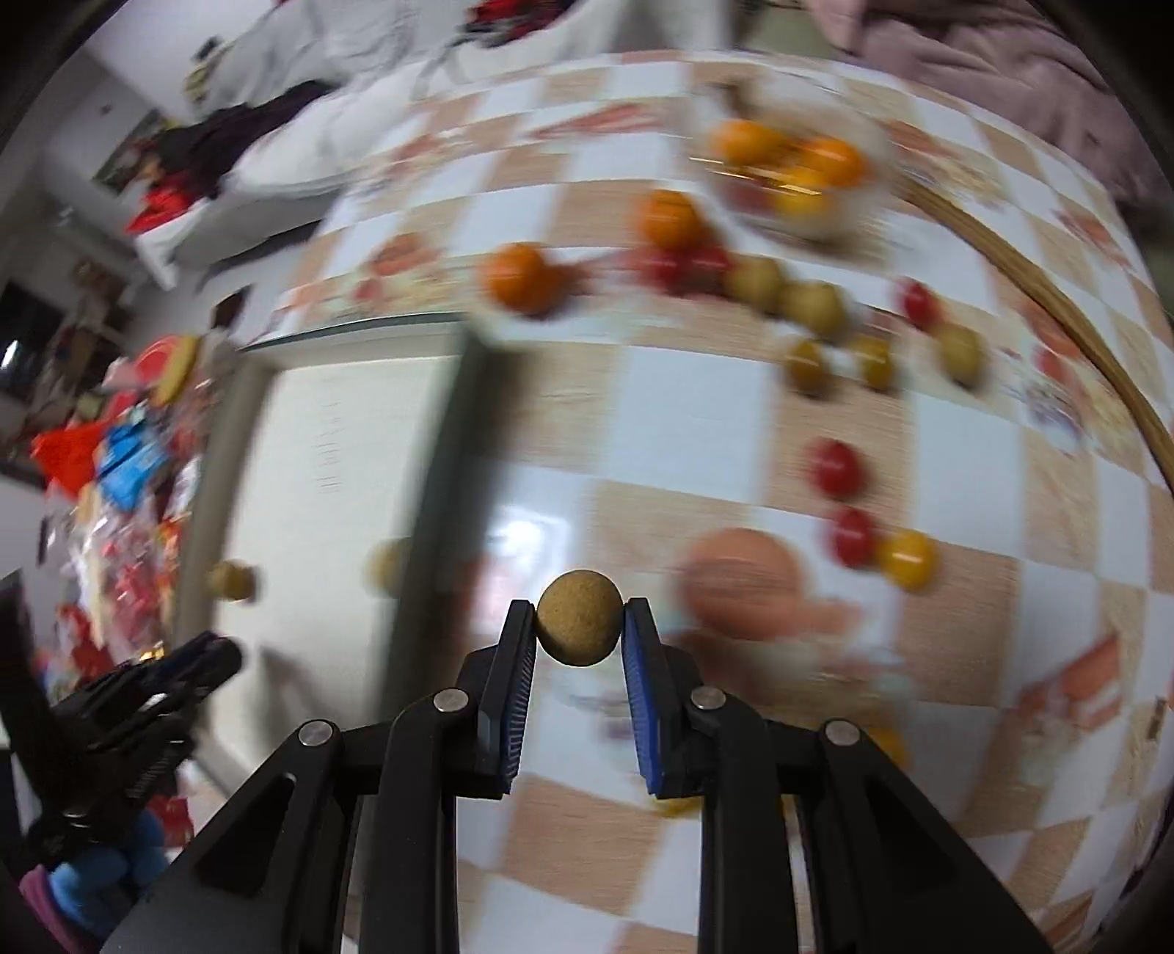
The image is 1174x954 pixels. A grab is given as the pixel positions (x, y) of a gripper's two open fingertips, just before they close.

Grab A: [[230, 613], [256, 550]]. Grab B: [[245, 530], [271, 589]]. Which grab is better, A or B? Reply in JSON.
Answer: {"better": "A", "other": "misses"}

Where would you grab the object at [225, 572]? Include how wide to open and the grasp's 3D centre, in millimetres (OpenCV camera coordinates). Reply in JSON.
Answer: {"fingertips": [[240, 618], [245, 546]], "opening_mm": 46, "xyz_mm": [-210, 52, 224]}

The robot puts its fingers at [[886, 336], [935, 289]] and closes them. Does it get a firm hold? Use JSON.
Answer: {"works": true}

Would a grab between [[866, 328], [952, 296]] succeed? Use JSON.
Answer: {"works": true}

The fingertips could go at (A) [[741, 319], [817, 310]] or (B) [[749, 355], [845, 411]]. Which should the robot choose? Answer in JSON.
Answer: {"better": "B", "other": "misses"}

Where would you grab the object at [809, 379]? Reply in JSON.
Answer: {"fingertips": [[754, 358], [847, 396]]}

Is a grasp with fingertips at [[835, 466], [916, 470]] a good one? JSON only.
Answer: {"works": false, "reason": "finger_hits_object"}

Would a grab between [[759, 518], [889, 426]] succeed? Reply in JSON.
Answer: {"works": true}

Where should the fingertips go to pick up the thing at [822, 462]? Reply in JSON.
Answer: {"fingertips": [[787, 478], [875, 484]]}

